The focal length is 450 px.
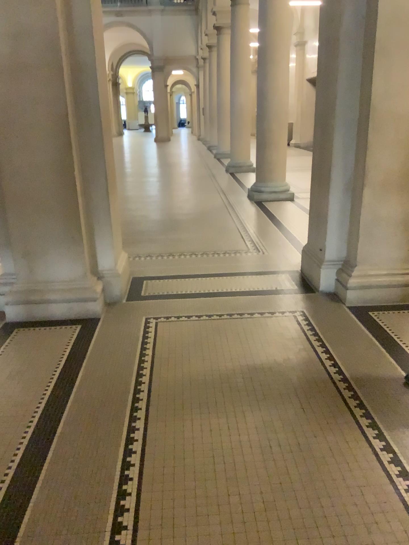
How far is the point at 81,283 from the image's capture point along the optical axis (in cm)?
348

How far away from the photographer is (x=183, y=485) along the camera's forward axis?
1.87 metres

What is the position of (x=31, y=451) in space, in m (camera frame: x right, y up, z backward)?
(-0.79, -0.85, -2.08)

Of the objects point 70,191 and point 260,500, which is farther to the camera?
point 70,191

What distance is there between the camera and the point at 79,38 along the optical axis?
3.22m

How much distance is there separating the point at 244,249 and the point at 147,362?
245 cm

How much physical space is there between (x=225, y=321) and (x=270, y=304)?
0.46 meters

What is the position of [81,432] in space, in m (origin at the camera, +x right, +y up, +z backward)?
(-0.59, -0.80, -2.19)

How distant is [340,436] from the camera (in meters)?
2.12

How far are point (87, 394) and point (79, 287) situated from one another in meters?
1.16

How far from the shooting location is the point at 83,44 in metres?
3.25

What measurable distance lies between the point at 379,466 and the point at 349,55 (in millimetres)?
2770

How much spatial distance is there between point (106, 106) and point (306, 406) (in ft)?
9.05

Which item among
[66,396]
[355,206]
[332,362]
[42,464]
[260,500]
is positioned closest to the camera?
[260,500]

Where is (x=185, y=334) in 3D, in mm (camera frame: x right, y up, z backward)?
(-128, -473, -3170)

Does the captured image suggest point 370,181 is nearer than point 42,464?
No

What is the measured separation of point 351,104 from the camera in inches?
132

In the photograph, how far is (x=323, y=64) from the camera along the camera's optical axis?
3.62 metres

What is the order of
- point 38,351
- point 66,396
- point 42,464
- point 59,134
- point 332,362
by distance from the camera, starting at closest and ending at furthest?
point 42,464, point 66,396, point 332,362, point 38,351, point 59,134

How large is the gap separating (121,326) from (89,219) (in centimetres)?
87

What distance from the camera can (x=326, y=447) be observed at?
2.06 metres

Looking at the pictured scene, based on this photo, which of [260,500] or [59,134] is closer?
[260,500]

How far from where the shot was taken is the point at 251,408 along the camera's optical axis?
7.68ft
